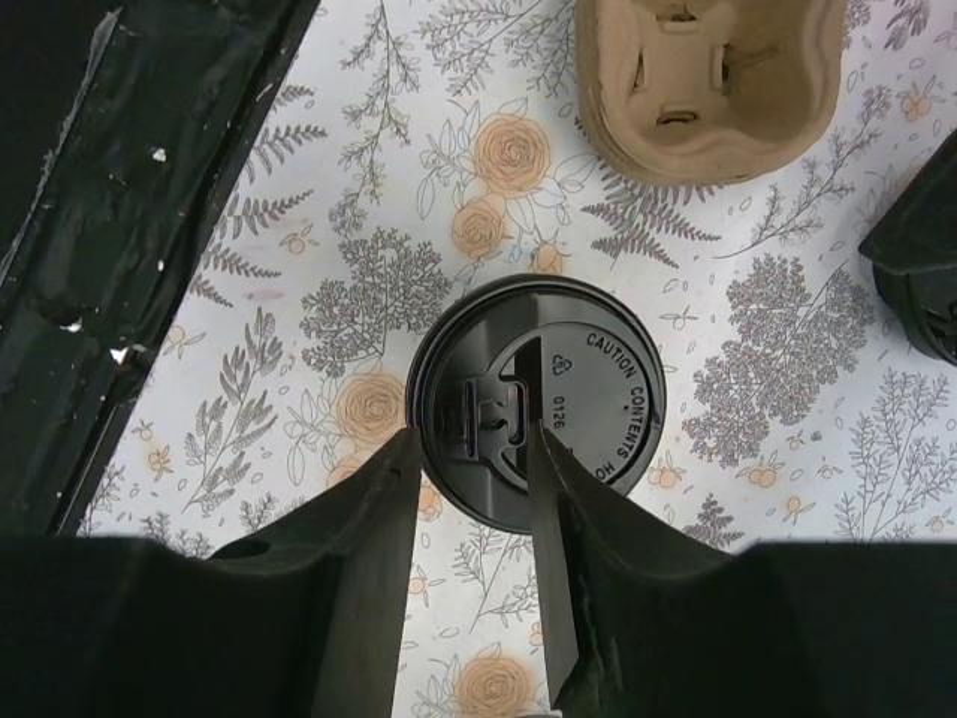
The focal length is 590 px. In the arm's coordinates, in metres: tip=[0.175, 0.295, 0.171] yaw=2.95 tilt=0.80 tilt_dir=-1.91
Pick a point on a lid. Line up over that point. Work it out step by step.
Lid: at (530, 350)
Going straight down, the gripper lands at: (456, 413)
Error right in the image ~ 0.024 m
Error up in the image ~ 0.020 m
Image right, in the arm's axes = (cos(yaw), sin(yaw)) = (cos(2.95), sin(2.95)) = (-0.982, 0.190)
Image up, in the arm's axes = (-sin(yaw), cos(yaw)) = (-0.190, -0.982)
Move = error right * image right + error up * image up = 0.024 * (-0.982, 0.190) + 0.020 * (-0.190, -0.982) = (-0.027, -0.015) m
New position = tip + move = (0.175, 0.295) + (-0.027, -0.015) = (0.148, 0.280) m
Length of the move = sqrt((-0.027)**2 + (-0.015)**2) = 0.031 m
Already lined up (within 0.02 m)? 0.031 >= 0.02, so no
